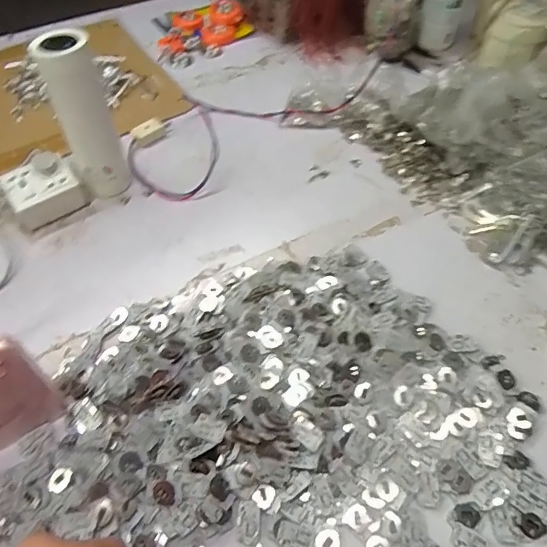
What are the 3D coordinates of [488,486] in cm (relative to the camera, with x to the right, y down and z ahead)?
(17.7, 17.3, 41.5)

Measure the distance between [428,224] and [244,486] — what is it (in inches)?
15.06

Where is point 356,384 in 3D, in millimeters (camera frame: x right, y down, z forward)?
(77, 102, 455)

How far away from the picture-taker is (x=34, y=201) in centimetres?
57.9

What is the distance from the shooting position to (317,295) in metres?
0.514

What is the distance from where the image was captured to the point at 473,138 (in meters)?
0.616

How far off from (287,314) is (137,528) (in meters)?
0.229

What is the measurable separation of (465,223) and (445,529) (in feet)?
1.166

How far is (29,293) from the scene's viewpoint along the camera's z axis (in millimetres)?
538

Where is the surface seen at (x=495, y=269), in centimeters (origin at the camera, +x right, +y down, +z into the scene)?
(25.9, -0.9, 55.7)

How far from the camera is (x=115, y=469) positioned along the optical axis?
41.3cm

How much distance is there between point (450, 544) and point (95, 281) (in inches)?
17.14

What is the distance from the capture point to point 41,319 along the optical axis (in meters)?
0.518

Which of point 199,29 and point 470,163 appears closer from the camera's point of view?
point 470,163

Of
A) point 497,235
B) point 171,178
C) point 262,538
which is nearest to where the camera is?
point 262,538

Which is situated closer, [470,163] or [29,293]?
[29,293]

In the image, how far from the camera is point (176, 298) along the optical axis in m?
0.531

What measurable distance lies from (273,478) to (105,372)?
191 mm

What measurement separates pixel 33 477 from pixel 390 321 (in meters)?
0.368

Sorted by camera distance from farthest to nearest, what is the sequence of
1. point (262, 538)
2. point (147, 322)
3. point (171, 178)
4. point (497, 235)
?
point (171, 178), point (497, 235), point (147, 322), point (262, 538)

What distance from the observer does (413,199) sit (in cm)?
62.9

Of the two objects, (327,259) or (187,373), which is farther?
(327,259)

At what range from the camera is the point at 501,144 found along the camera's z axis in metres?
0.608
